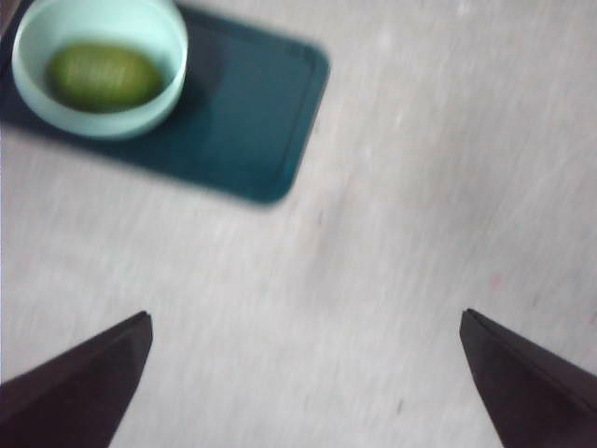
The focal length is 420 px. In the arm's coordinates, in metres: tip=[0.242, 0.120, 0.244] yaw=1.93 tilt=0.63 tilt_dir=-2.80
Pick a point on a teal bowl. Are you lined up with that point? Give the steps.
Teal bowl: pixel (150, 27)
Where the gripper would land if it went straight down: (299, 329)
Offset right in the picture ≈ -0.122 m
Offset up in the picture ≈ 0.229 m
Picture right, in the arm's axes = (cos(yaw), sin(yaw)) = (cos(1.93), sin(1.93)) = (-0.352, 0.936)
Picture up, in the arm's axes = (-sin(yaw), cos(yaw)) = (-0.936, -0.352)
Move = offset right · picture right + offset up · picture up = -0.122 · (-0.352, 0.936) + 0.229 · (-0.936, -0.352) = (-0.171, -0.195) m
Goal = tip + move = (0.242, 0.120) + (-0.171, -0.195) = (0.071, -0.075) m
Distance to move = √((-0.171)² + (-0.195)²) = 0.259 m
Lined up (within 0.02 m)? 0.259 ≥ 0.02, so no
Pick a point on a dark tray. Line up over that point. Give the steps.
Dark tray: pixel (233, 137)
Where the gripper would land if it went straight down: (299, 329)
Offset right in the picture ≈ -0.060 m
Offset up in the picture ≈ 0.158 m
Picture right, in the arm's axes = (cos(yaw), sin(yaw)) = (cos(1.93), sin(1.93)) = (-0.352, 0.936)
Picture up, in the arm's axes = (-sin(yaw), cos(yaw)) = (-0.936, -0.352)
Move = offset right · picture right + offset up · picture up = -0.060 · (-0.352, 0.936) + 0.158 · (-0.936, -0.352) = (-0.127, -0.112) m
Goal = tip + move = (0.242, 0.120) + (-0.127, -0.112) = (0.115, 0.008) m
Distance to move = √((-0.127)² + (-0.112)²) = 0.169 m
Already lined up (within 0.02 m)? 0.169 ≥ 0.02, so no
